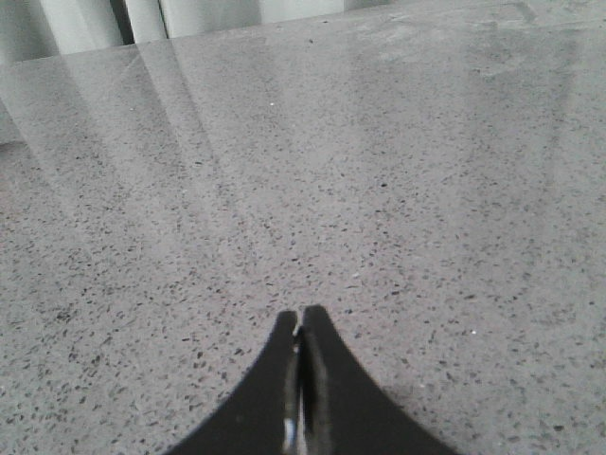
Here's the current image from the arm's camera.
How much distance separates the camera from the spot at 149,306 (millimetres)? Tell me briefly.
Seen from the camera, the spot at 149,306 lies at a depth of 204 millimetres.
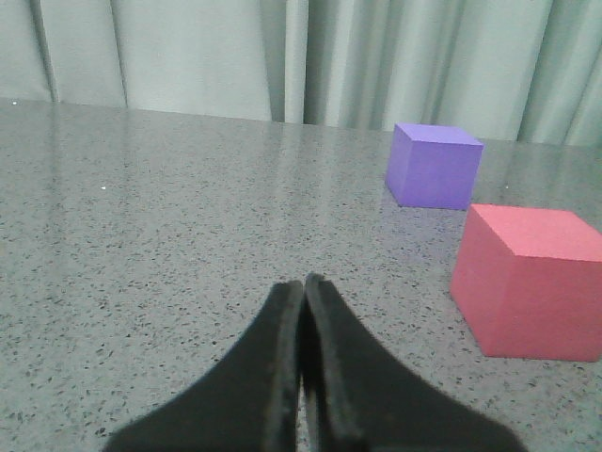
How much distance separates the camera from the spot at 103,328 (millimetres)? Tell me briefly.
Seen from the camera, the spot at 103,328 lies at a depth of 227 millimetres.
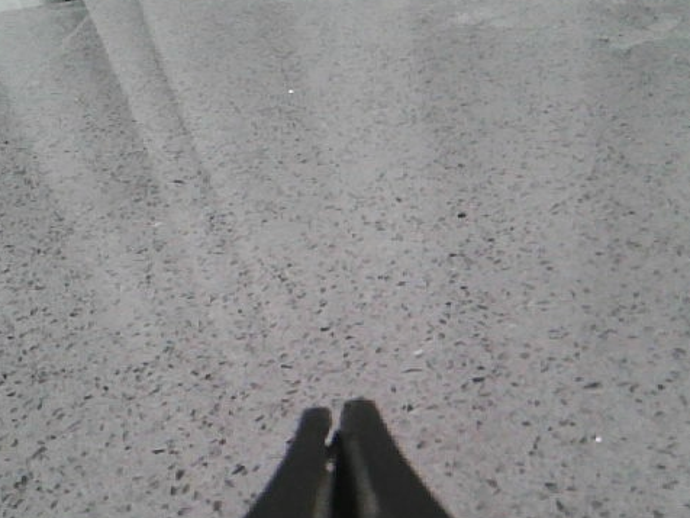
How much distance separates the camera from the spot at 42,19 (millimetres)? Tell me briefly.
Seen from the camera, the spot at 42,19 lies at a depth of 566 millimetres.
